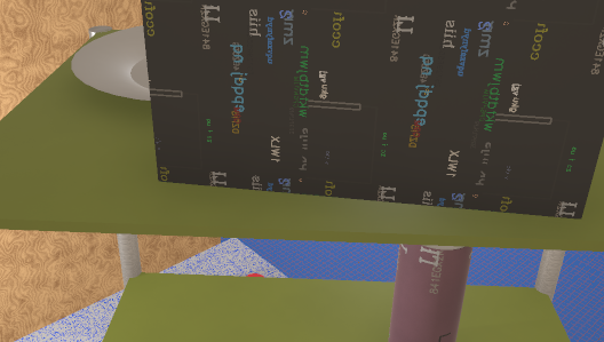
Which is nearer in depth, the spot at pixel x=316, y=96 or the can at pixel x=427, y=308?
I'd say the spot at pixel x=316, y=96.
Which of the spot at pixel x=538, y=18 or the spot at pixel x=122, y=187 is the shorter distance from the camera?
the spot at pixel x=538, y=18
Camera distance of the spot at pixel x=435, y=254?
43.7 centimeters, roughly.
The spot at pixel x=253, y=88 and the spot at pixel x=189, y=324: which of them is farther from the lens?
It would be the spot at pixel x=189, y=324.
What's the as-the-crow-flies distance from the spot at pixel x=435, y=254 to the can at pixel x=427, y=308?
Looks like 4.9 centimeters.
how far away is the spot at pixel x=585, y=93 from the camera in this shot
Close to 23.7 centimeters.
